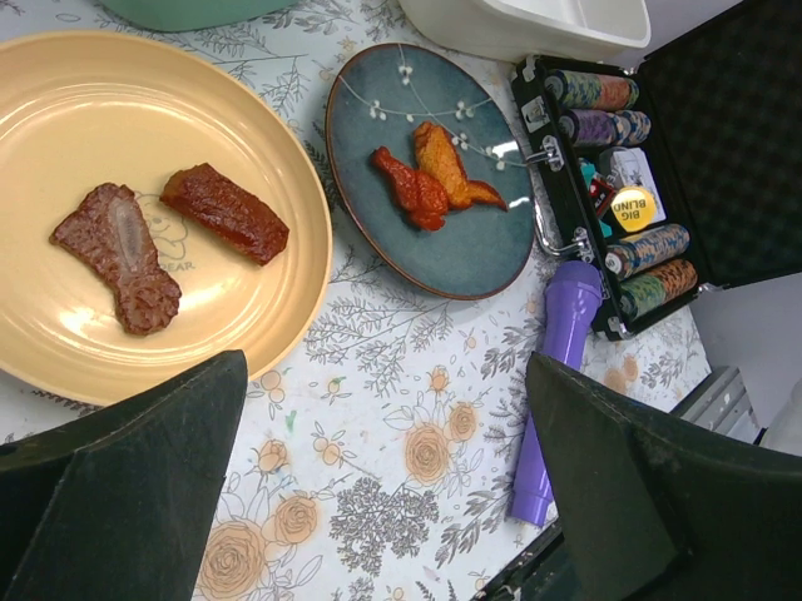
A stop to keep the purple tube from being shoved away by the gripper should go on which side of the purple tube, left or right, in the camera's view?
right

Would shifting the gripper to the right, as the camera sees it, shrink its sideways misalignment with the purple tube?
yes

